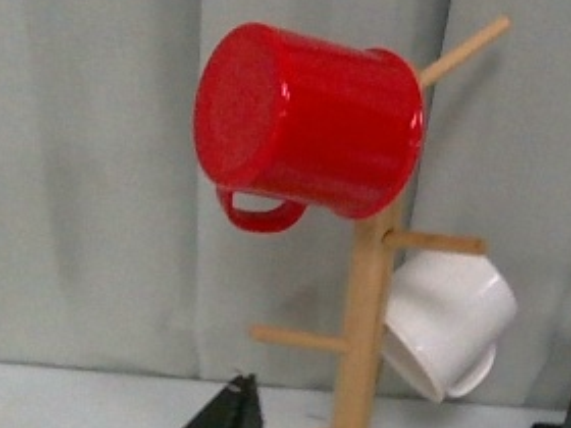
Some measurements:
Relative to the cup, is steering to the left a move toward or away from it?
away from
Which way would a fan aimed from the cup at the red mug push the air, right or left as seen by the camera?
left
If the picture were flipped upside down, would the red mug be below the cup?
yes
